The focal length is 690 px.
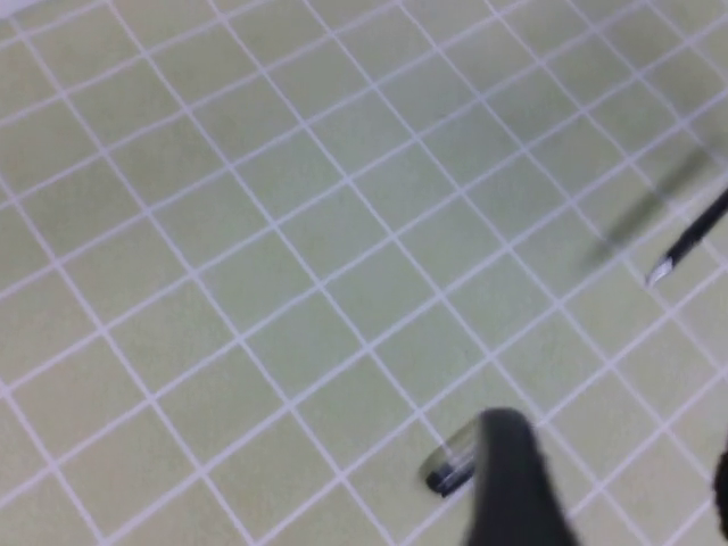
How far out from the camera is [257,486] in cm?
32.7

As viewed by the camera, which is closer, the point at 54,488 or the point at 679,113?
the point at 54,488

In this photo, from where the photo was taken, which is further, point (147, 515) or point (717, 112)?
point (717, 112)

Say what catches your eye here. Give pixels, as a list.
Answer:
- cap [447, 469]

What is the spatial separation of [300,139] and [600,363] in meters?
0.204

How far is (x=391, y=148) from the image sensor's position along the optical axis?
394mm

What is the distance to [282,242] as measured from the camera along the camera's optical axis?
0.370 metres

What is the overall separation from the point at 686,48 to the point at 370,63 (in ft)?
0.686

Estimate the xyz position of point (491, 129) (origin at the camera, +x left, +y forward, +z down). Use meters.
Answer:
(-0.078, 0.408, -0.094)

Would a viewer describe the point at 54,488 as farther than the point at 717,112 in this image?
No

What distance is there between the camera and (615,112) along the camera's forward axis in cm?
42.5

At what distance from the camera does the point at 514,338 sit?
0.367 metres

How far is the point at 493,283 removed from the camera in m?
0.376

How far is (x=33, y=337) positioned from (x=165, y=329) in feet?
0.200

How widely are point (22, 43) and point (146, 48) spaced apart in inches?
2.54

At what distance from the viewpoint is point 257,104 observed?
394 millimetres

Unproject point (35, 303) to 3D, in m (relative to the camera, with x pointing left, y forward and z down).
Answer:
(0.159, 0.341, 0.007)

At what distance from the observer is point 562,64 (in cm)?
43.0
